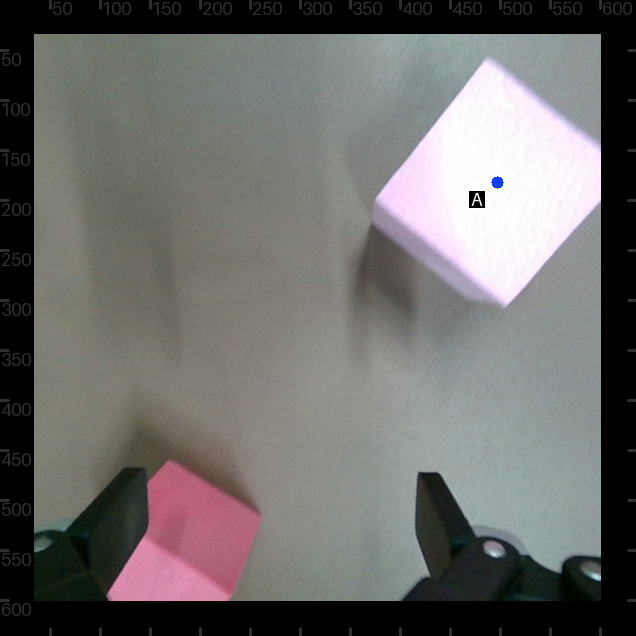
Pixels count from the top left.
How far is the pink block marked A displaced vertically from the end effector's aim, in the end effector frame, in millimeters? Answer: 110 mm up
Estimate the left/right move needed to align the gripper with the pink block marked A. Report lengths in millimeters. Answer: 73 mm to the right
